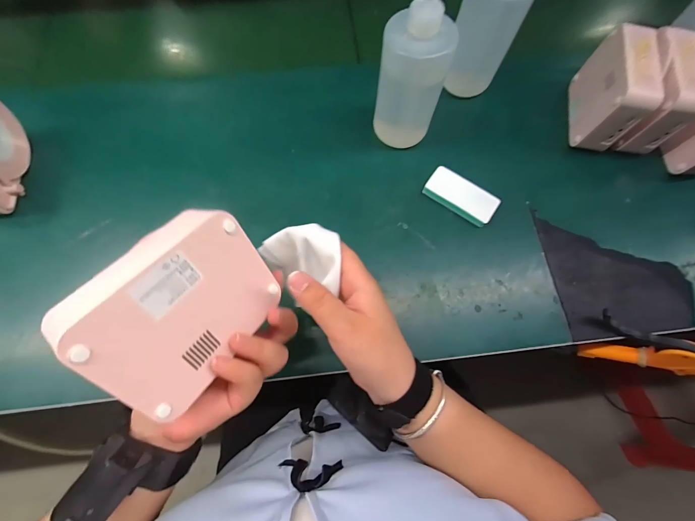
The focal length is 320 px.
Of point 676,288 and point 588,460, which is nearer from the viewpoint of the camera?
point 676,288

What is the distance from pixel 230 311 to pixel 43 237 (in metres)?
0.357

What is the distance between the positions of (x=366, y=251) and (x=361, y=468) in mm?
234

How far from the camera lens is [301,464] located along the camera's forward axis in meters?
0.249

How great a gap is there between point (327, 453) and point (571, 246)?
0.380 metres

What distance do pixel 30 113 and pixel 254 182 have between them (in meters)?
0.338

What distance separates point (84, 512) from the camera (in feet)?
0.700

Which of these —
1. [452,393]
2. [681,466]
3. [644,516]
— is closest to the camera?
[452,393]

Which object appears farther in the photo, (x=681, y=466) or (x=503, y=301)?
(x=681, y=466)

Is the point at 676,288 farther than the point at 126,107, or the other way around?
the point at 126,107

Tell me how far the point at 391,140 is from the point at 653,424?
1.042 m

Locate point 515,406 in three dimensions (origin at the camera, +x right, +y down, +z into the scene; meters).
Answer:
(0.695, 0.606, 1.332)

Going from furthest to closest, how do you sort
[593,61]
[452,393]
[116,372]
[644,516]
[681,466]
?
[644,516] > [681,466] > [593,61] > [452,393] > [116,372]

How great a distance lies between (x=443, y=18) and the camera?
31.4cm

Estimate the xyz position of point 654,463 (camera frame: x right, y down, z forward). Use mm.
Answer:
(855, 567, 897)

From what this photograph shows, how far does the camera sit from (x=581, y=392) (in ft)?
3.437

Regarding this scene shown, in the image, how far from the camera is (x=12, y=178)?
1.341ft

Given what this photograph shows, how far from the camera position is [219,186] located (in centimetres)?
43.8

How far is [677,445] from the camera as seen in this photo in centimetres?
82.6

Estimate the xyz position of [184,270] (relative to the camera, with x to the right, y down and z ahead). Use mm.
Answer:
(-108, 7, 214)

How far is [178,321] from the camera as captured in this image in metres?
0.215

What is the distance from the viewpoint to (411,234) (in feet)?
1.367

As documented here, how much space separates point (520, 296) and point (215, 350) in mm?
341
